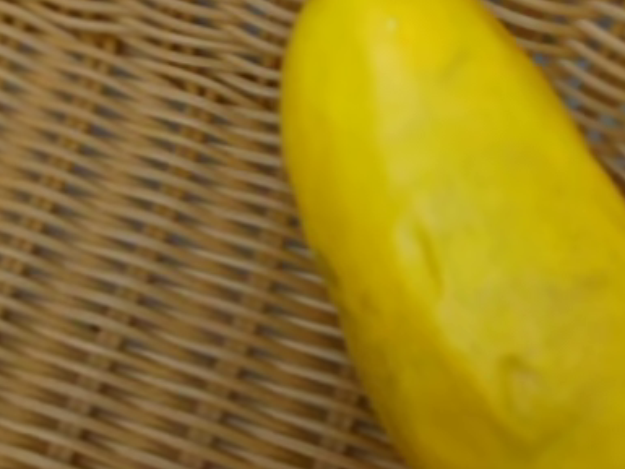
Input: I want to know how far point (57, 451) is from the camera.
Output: about 0.202 m
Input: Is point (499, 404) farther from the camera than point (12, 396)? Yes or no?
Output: no
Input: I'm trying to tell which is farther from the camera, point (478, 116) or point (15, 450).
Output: point (15, 450)
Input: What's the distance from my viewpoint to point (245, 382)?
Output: about 0.211 m
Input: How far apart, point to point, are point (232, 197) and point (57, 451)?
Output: about 0.067 m
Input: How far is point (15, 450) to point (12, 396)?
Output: about 0.011 m
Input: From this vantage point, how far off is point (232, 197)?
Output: about 0.224 m
